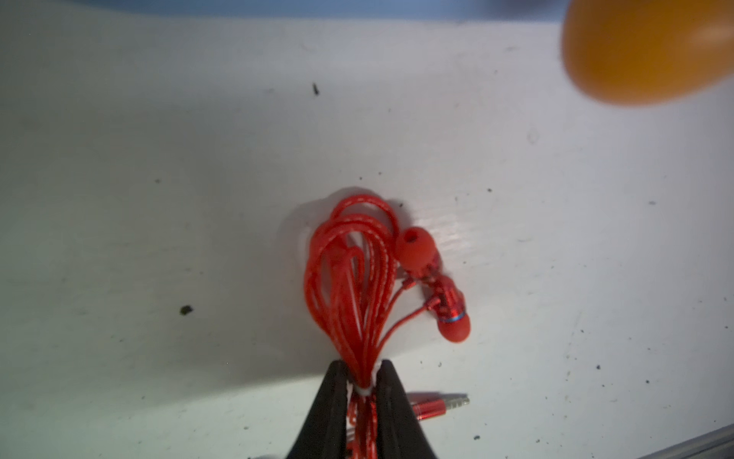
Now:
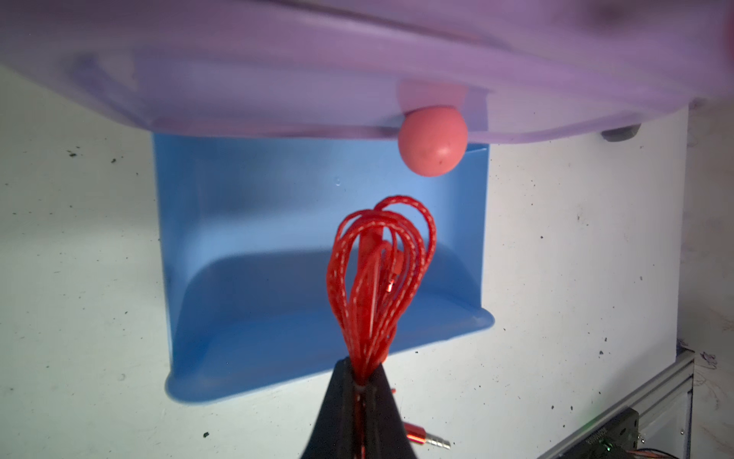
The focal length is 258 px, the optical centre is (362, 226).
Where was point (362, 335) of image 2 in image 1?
moved
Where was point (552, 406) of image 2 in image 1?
out of view
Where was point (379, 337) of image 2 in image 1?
moved
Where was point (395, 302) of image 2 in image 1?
moved
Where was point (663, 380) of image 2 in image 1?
out of view
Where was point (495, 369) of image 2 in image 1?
out of view
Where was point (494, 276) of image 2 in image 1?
out of view
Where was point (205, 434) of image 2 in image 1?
[185, 308]
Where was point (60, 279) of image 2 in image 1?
out of view
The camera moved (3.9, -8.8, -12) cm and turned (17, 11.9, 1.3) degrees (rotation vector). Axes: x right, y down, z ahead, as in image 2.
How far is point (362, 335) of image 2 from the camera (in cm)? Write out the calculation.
Same point in image 1: it moved, so can't triangulate
Depth by eye ≈ 8.7 cm
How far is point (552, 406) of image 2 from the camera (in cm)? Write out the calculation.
Same point in image 1: out of view, so can't triangulate
Depth by eye ≈ 32.8 cm
